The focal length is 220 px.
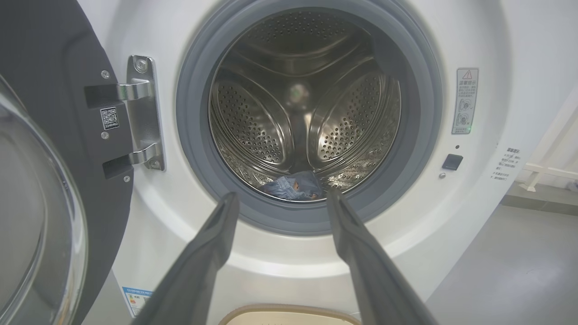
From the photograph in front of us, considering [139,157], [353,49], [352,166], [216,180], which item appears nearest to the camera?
[139,157]

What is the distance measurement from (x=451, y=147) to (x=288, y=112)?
0.416m

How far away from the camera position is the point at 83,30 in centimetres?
16.9

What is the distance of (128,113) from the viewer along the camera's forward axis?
0.759 feet

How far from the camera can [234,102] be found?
1.999 ft

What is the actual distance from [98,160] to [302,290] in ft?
1.188

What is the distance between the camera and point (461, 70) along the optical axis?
0.807 feet

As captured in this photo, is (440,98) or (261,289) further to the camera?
(261,289)

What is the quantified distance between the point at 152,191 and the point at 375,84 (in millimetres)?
568

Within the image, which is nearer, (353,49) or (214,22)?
(214,22)

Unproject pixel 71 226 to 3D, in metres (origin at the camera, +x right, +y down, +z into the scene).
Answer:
(-0.190, 0.046, 0.185)

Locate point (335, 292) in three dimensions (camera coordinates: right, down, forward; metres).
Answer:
(0.086, 0.217, 0.404)

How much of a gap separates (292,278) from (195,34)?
37.7 centimetres

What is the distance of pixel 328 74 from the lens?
0.571 metres

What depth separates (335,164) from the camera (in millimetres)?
684

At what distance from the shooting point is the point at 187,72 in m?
0.244

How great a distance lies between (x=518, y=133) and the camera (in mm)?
263
